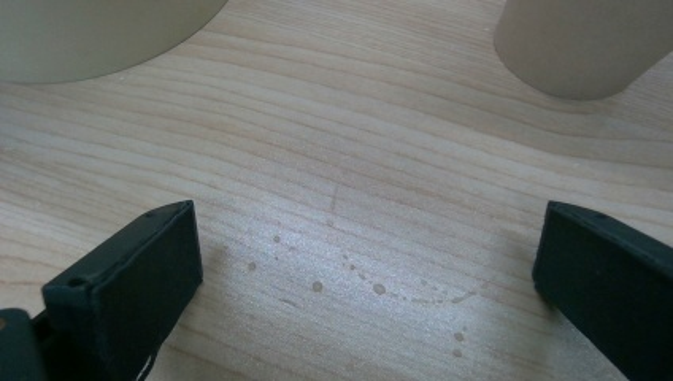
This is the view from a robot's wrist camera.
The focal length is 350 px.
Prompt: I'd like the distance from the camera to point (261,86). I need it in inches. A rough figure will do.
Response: roughly 5 in

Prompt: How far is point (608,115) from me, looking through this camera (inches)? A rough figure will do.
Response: roughly 5 in

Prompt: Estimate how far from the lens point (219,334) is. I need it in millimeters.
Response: roughly 92 mm

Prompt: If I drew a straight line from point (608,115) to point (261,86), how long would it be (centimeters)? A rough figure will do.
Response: roughly 13 cm

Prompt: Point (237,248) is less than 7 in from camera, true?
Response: yep

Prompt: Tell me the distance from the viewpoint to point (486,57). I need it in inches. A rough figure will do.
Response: roughly 5 in

